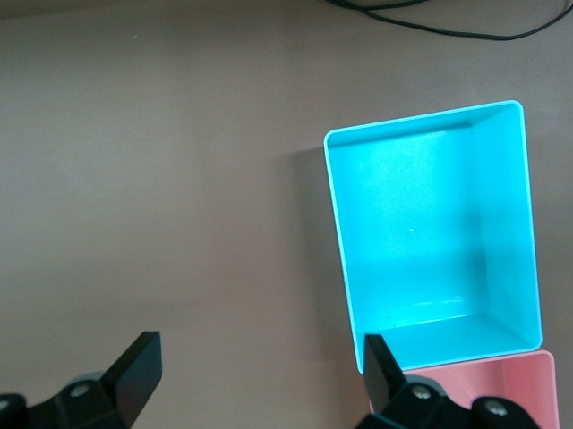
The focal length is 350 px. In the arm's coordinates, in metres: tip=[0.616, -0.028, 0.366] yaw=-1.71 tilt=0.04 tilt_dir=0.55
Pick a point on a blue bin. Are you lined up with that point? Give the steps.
Blue bin: at (431, 188)
Where the gripper would land: (284, 233)
Gap right in the picture ≈ 0.221 m
Gap up in the picture ≈ 0.066 m
Picture right, in the arm's axes = (cos(yaw), sin(yaw)) = (cos(-1.71), sin(-1.71)) = (-0.139, -0.990)
Picture up, in the arm's axes = (-sin(yaw), cos(yaw)) = (0.990, -0.139)
Move = gap right · picture right + gap up · picture up = 0.221 · (-0.139, -0.990) + 0.066 · (0.990, -0.139) = (0.035, -0.228) m
Goal = tip + move = (0.616, -0.028) + (0.035, -0.228) = (0.651, -0.256) m
Length of the move = √(0.035² + (-0.228)²) = 0.231 m
Lined up (within 0.02 m)? 0.231 ≥ 0.02, so no
